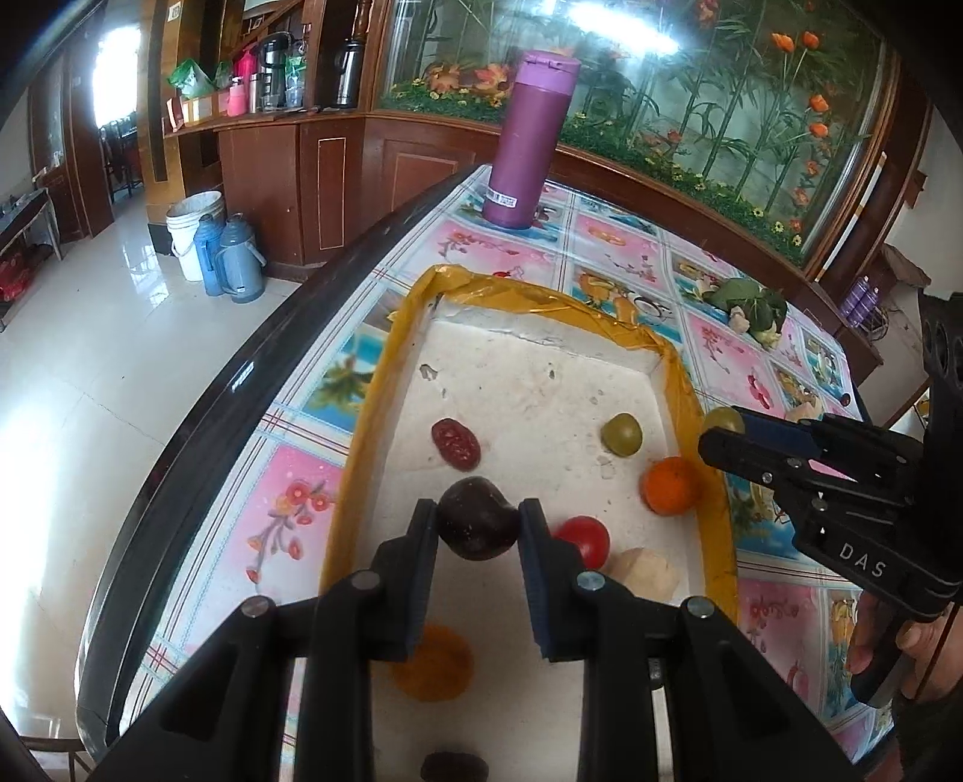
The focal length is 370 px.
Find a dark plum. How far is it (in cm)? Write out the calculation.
Pixel: (479, 527)
Edge pixels: (446, 489), (505, 552)
Size in the image = √((505 − 446)² + (552 − 489)²) = 86 px
Real size ≈ 2.7 cm
Depth = focal length × real size / size in the image = 370 × 2.7 / 86 = 11.6 cm
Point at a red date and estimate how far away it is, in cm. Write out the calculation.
Pixel: (456, 443)
Edge pixels: (435, 423), (477, 466)
Size in the image = √((477 − 435)² + (466 − 423)²) = 60 px
Real size ≈ 3.1 cm
Depth = focal length × real size / size in the image = 370 × 3.1 / 60 = 19.1 cm
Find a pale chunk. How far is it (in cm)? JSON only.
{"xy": [643, 572], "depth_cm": 13.9}
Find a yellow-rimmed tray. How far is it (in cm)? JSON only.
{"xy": [687, 385], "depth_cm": 22.1}
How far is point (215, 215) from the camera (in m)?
1.083
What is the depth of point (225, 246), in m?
1.055
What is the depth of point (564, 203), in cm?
45.2
